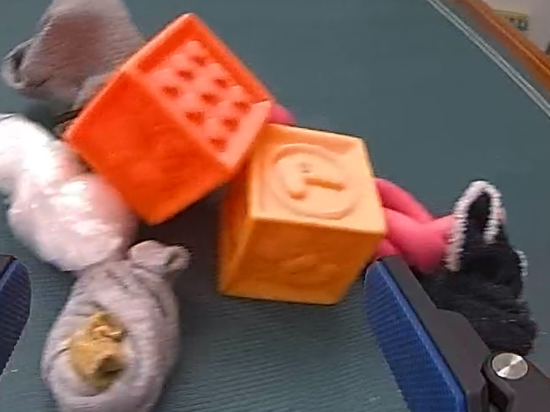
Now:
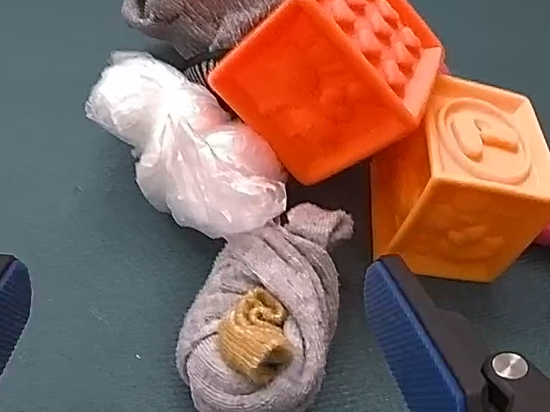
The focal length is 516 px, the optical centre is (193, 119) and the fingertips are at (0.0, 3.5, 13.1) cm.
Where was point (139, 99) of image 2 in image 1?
[7, 155]
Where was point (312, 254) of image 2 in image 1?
[149, 282]
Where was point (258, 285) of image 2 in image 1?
[101, 308]
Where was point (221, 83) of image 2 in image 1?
[75, 140]
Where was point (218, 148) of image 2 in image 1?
[70, 196]
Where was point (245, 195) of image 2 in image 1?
[86, 236]
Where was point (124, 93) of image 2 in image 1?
out of view
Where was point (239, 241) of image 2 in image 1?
[88, 273]
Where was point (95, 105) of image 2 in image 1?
out of view
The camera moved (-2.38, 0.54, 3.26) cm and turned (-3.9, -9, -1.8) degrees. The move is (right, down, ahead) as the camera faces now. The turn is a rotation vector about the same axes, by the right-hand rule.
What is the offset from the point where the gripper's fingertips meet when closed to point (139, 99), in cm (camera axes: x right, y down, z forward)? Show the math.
Same point in image 1: (7, 155)
Lens distortion: too large to triangulate
Estimated depth ≈ 17.0 cm
Right of the camera = (x − centre x) × depth ÷ focal length = (139 − 193) × 17.0 ÷ 516 = -1.8 cm
Down from the camera = (y − centre y) × depth ÷ focal length = (99 − 119) × 17.0 ÷ 516 = -0.7 cm
Offset = (right, down, depth) − fingertips = (-1.8, -0.7, 17.0) − (0.0, 3.5, 13.1) = (-1.8, -4.2, 3.9) cm
Would the fingertips close on that exact spot? no
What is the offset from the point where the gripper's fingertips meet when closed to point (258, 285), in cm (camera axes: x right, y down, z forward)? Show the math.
Same point in image 1: (101, 308)
Lens distortion: too large to triangulate
Estimated depth ≈ 13.4 cm
Right of the camera ≈ 1.8 cm
Down from the camera ≈ 4.5 cm
Offset = (right, down, depth) − fingertips = (1.8, 4.5, 13.4) − (0.0, 3.5, 13.1) = (1.8, 1.0, 0.3) cm
Would the fingertips close on that exact spot? maybe
